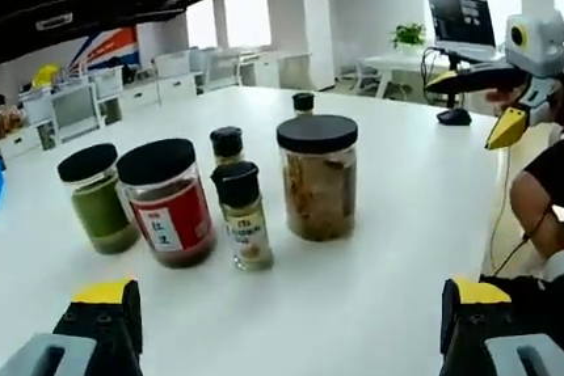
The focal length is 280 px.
Input: If you scanned the image starting at its right edge, which would you reach last, the small spice bottle @ (238, 189) or the monitor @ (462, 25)? Format: JSON
Output: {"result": "the small spice bottle"}
Input: Numbering them 1 and 2 from the left in this photo, which gets number 1, the monitor or the small spice bottle @ (238, 189)? Format: JSON
Output: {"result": "the small spice bottle"}
Input: Which statement about distance from the camera is true: the monitor is nearer or the red jar is nearer? Format: JSON
Output: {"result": "the red jar is nearer"}
Input: If they were exactly equal in size, which would fill more of the frame: the small spice bottle @ (238, 189) or the monitor? Format: JSON
Output: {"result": "the small spice bottle"}
